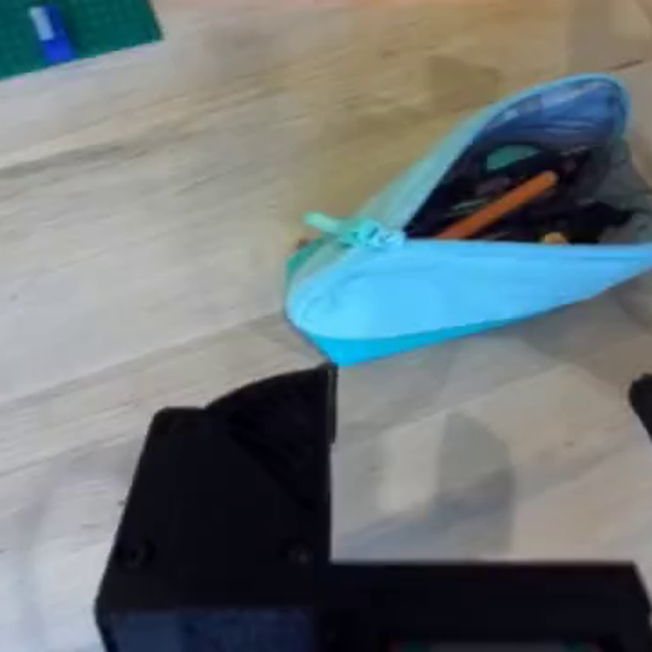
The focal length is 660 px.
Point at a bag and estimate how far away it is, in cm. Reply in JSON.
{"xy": [392, 290], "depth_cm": 34.8}
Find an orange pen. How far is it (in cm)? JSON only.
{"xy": [546, 180], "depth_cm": 39.0}
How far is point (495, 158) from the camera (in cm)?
40.9
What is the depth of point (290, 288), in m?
0.368
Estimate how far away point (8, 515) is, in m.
0.359
